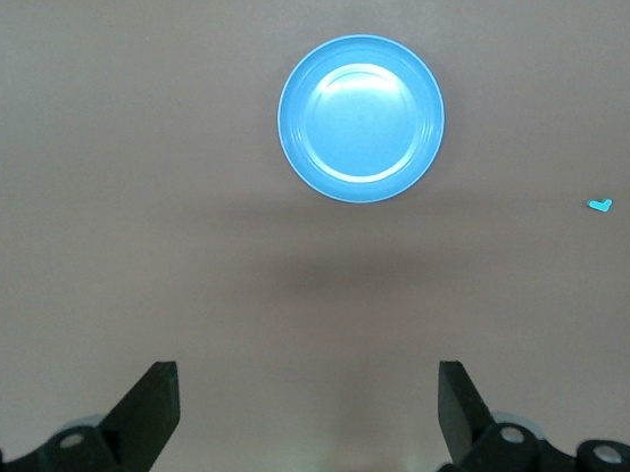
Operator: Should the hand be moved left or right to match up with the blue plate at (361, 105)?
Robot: right
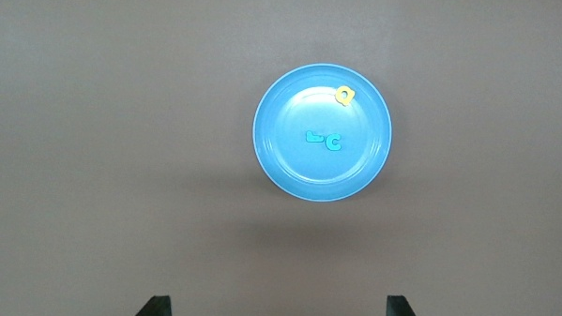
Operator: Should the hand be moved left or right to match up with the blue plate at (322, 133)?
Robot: right
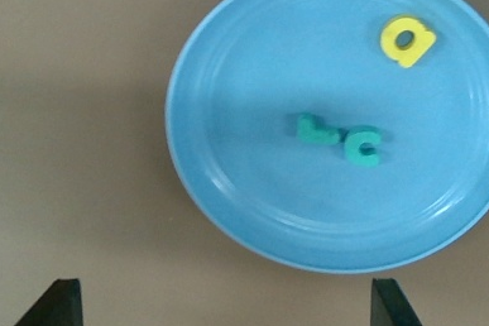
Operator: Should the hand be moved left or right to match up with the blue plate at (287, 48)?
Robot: right
